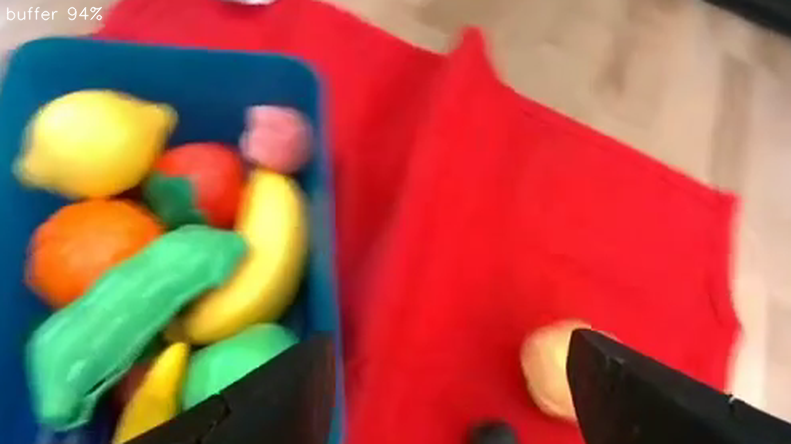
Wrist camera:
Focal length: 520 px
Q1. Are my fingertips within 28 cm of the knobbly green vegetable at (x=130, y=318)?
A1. yes

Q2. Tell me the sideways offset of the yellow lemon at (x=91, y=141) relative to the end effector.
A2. 13.0 cm left

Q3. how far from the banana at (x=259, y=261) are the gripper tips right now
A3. 12.9 cm

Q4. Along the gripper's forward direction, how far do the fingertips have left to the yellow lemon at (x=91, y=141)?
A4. 11.3 cm

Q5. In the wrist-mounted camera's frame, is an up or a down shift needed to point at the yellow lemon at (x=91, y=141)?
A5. up

